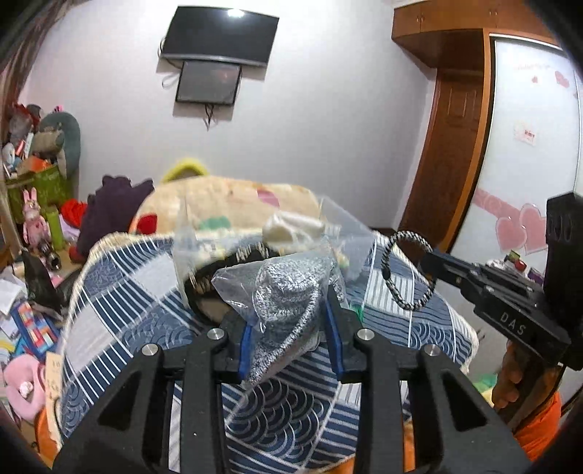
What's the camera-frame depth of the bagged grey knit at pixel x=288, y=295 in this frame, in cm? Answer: 10.2 centimeters
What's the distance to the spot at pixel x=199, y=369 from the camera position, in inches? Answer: 2.3 inches
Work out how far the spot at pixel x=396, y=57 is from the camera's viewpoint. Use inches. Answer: 56.2 inches
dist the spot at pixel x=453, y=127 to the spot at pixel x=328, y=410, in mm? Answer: 2384 millimeters
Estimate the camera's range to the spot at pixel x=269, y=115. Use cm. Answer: 141.0 centimeters
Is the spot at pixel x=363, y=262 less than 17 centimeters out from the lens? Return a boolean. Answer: false
